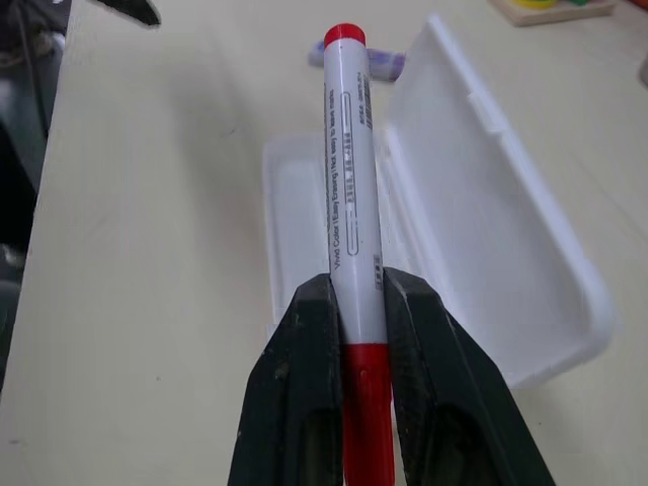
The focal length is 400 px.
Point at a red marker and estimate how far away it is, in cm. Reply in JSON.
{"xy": [351, 189], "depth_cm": 10.3}
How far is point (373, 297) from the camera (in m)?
0.090
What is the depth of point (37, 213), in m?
0.248
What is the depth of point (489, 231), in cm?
17.0
